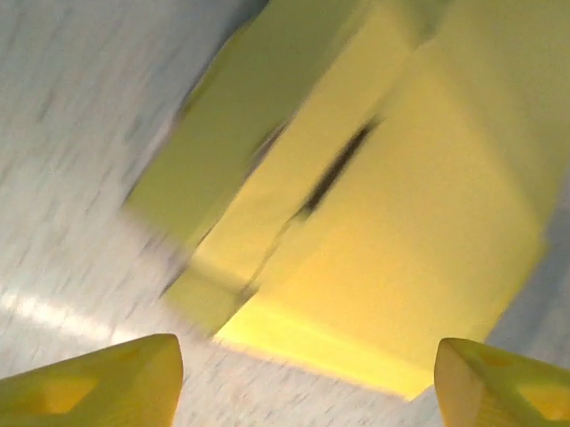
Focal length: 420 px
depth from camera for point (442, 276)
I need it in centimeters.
24.7 centimeters.

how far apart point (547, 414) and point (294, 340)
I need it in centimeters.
That's roughly 14.6 centimeters.

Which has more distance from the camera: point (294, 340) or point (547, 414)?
Point (294, 340) is deeper.

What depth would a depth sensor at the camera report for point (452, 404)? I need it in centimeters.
Around 8.2 centimeters.

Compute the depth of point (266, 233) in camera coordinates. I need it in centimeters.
That's 17.3 centimeters.

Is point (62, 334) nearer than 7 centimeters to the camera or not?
No

